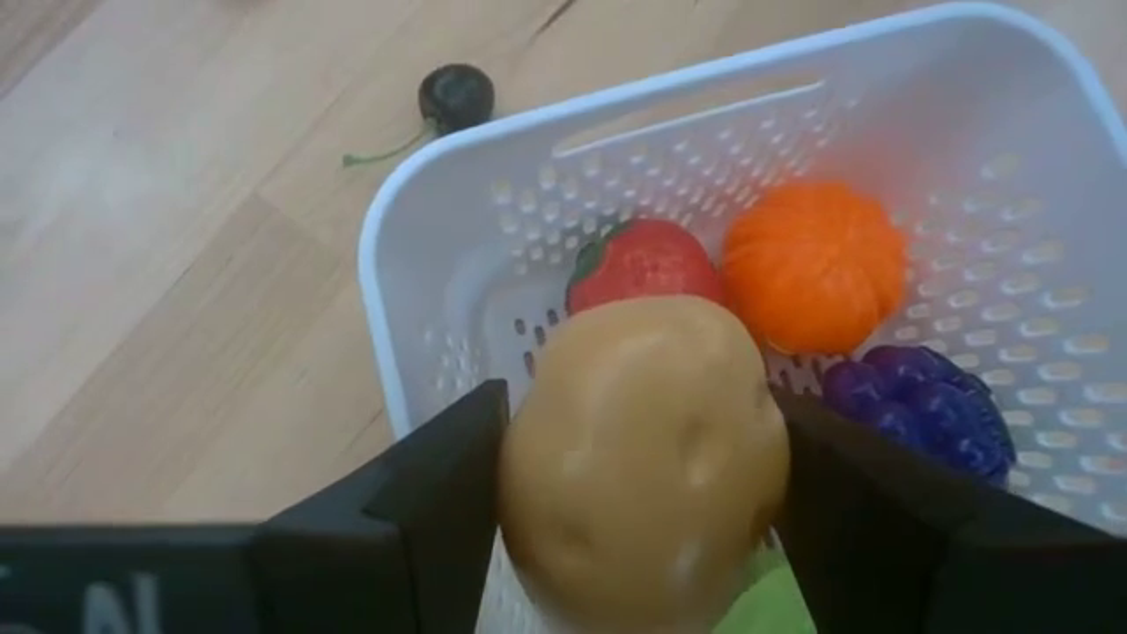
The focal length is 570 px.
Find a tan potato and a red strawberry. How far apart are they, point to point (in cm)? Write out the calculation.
Tan potato: at (643, 462), depth ≈ 7.7 cm
Red strawberry: at (643, 265), depth ≈ 15.3 cm
Gap in the image plane ≈ 3.5 cm
Depth gap = 15.3 - 7.7 = 7.6 cm
Straight-line distance = sqrt(gap in the image plane^2 + depth gap^2) = sqrt(3.5^2 + 7.6^2) = 8.4 cm
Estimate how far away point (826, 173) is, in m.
0.158
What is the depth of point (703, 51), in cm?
20.8
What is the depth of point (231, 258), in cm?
19.5
